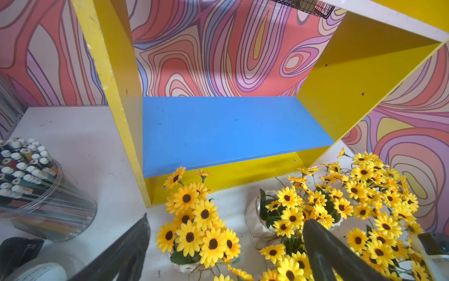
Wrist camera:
Prompt: What's the approach-axis offset to the small white ribbed sunflower pot @ (259,230) from the fingertips? Answer in centimetres. Just the number.
Response: 16.7

Prompt: Where is the small white ribbed sunflower pot @ (259,230) left-right relative to the gripper fingers, and how far? Answer in centimetres. Just the number. Use signs: + is right.
Response: +7.8

Prompt: Using the camera on my hand, how far up or down is the small white ribbed sunflower pot @ (259,230) from where I point? Answer in centimetres. Just the number. Count down as positive.
Response: +24.8

